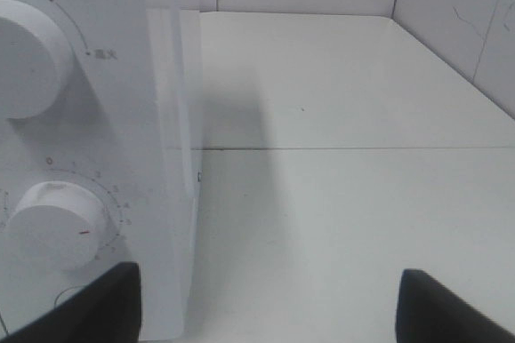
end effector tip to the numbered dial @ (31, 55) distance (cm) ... 11
